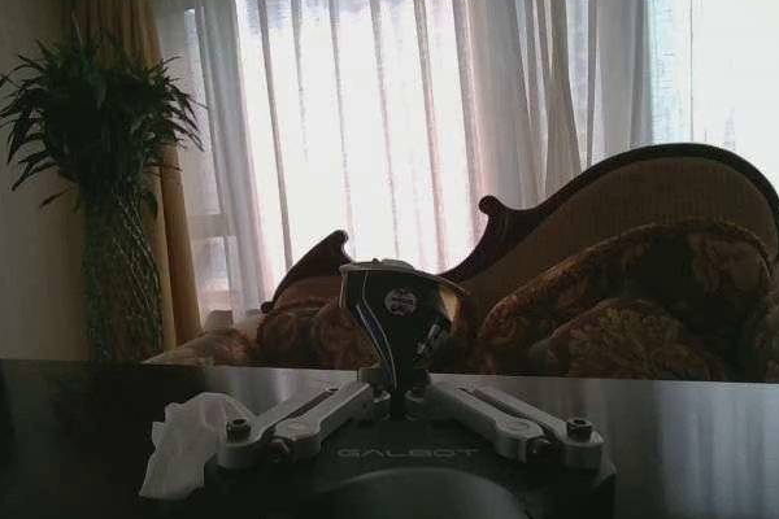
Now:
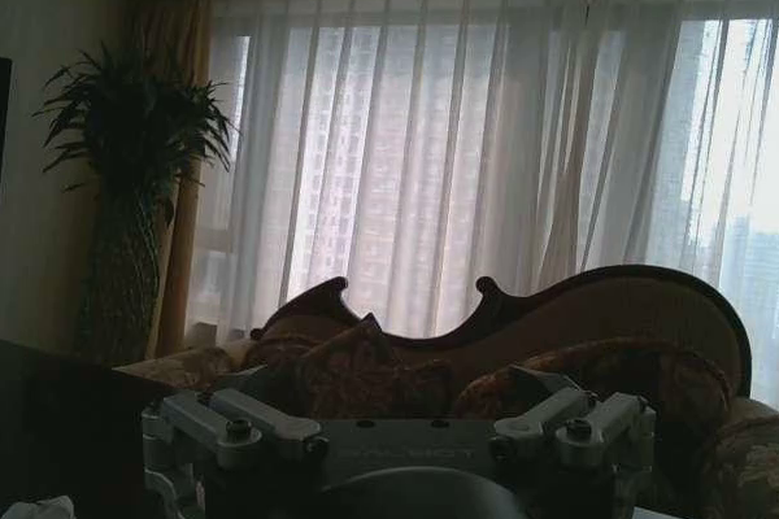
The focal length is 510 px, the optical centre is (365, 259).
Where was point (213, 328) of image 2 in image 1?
[229, 314]
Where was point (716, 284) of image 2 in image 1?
[733, 149]
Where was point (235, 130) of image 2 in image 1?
[202, 107]
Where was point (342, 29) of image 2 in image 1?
out of view
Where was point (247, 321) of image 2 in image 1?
[259, 298]
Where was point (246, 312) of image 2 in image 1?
[256, 289]
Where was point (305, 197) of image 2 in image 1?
[289, 160]
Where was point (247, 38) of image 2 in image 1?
[192, 10]
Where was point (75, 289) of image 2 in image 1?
[84, 304]
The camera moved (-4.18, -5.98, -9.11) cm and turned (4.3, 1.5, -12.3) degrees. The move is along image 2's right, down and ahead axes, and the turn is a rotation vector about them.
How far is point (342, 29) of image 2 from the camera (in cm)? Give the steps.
Same point in image 1: out of view, so can't triangulate
Depth by eye ≈ 258.7 cm
